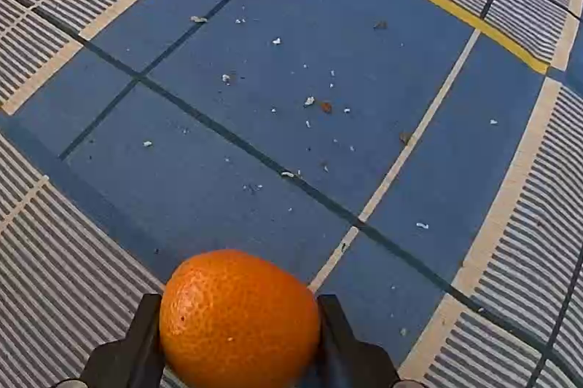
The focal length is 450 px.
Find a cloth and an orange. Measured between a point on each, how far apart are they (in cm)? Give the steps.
Cloth: pixel (448, 94), depth ≈ 15.5 cm
Orange: pixel (237, 320), depth ≈ 9.4 cm
Offset in the image plane ≈ 10.3 cm
Depth offset = 15.5 − 9.4 = 6.1 cm
Straight-line distance = √(offset in the image plane² + depth offset²) = √(10.3² + 6.1²) = 12.0 cm
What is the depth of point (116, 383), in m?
0.081
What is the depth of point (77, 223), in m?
0.143
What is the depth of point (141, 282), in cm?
13.4
